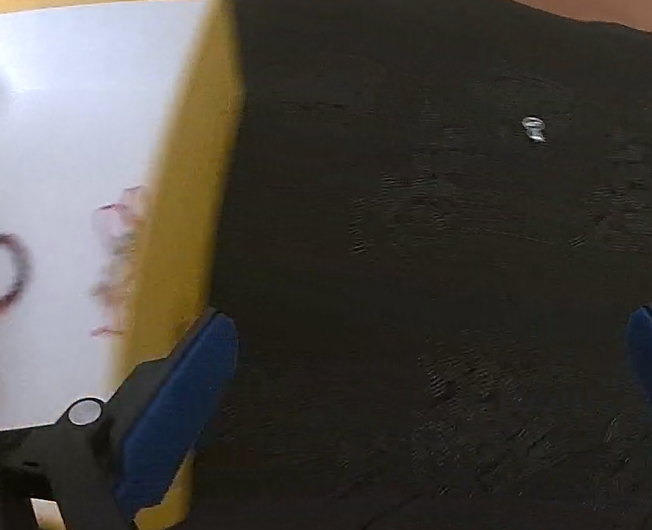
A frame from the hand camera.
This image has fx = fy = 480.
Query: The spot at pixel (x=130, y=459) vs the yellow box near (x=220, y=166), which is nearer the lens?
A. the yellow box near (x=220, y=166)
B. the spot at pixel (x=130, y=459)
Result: B.
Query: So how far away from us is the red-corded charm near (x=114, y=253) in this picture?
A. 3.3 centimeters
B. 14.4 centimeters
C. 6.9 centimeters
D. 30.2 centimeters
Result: D.
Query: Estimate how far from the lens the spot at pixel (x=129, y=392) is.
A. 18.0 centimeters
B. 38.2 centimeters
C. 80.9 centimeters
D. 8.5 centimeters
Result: D.
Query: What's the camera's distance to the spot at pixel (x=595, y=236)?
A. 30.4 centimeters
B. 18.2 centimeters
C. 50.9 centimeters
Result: A.
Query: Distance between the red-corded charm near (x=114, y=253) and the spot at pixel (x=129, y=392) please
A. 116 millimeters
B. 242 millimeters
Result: B.
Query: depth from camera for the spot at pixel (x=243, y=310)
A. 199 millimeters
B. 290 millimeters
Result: B.
